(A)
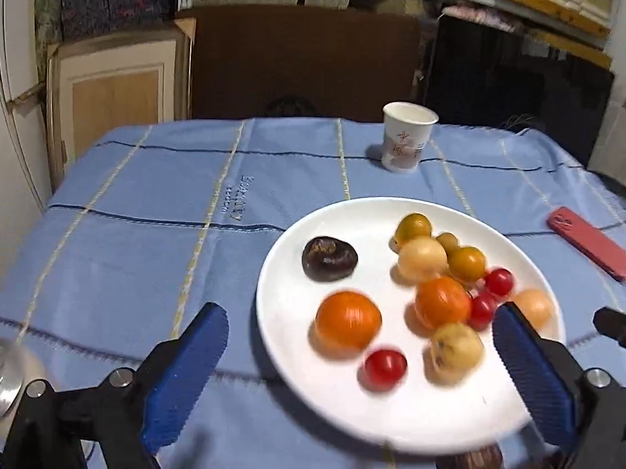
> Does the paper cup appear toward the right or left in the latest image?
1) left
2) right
2
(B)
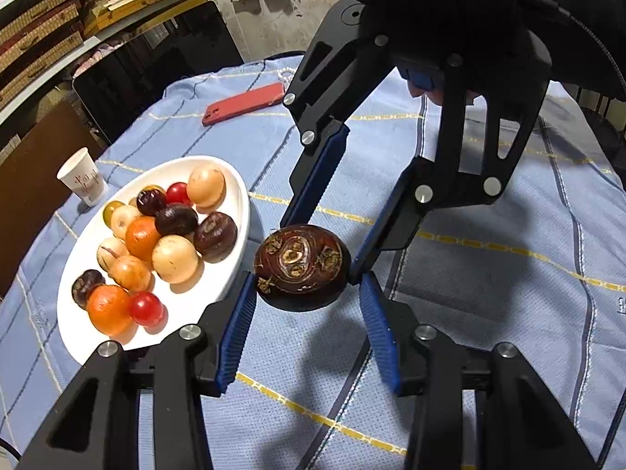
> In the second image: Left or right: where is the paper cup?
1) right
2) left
2
